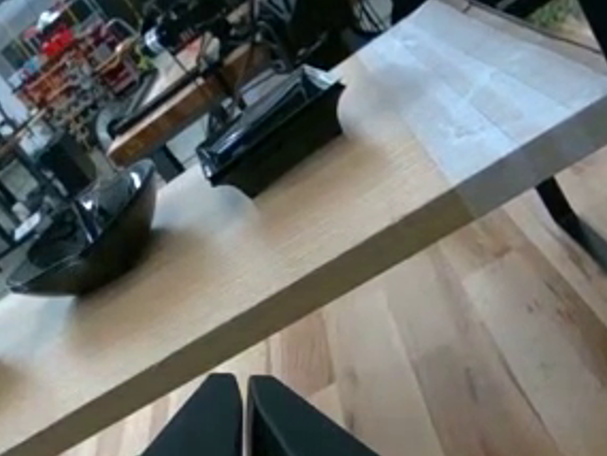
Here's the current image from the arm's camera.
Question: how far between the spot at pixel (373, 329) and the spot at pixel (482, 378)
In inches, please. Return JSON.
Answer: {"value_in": 4.0}

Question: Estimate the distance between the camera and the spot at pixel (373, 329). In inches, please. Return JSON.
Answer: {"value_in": 17.9}

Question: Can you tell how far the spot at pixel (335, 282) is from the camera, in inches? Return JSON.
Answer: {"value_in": 8.4}

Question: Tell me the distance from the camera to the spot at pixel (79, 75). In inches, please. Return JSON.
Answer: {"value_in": 125.2}

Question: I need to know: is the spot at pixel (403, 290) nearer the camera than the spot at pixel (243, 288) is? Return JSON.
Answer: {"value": false}

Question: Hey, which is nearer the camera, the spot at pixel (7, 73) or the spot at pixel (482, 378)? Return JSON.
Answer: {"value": "spot at pixel (482, 378)"}

